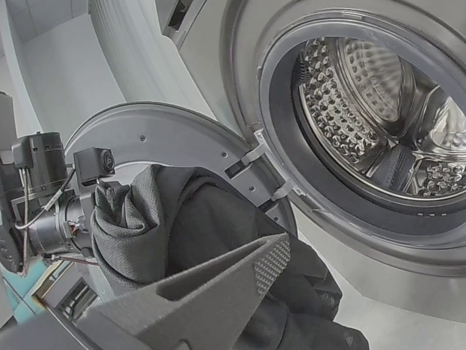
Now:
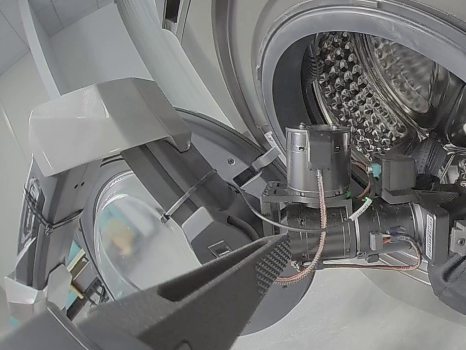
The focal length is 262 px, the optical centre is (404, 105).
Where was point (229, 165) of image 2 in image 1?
[222, 158]
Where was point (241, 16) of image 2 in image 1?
[248, 26]
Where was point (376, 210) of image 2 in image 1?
moved
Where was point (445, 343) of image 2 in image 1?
[422, 336]
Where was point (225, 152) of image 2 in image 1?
[218, 145]
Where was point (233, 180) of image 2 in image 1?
[224, 173]
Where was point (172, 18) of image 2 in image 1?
[175, 26]
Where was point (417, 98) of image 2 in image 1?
[388, 109]
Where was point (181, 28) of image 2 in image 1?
[183, 35]
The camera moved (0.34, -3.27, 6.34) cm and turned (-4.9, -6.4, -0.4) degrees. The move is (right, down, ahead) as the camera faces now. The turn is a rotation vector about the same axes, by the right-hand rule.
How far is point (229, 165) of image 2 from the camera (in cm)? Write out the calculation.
In image 1: (222, 158)
Lens distortion: too large to triangulate
Depth ≈ 30.8 cm
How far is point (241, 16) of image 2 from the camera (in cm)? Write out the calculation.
In image 1: (248, 26)
Lens distortion: too large to triangulate
Depth ≈ 21.4 cm
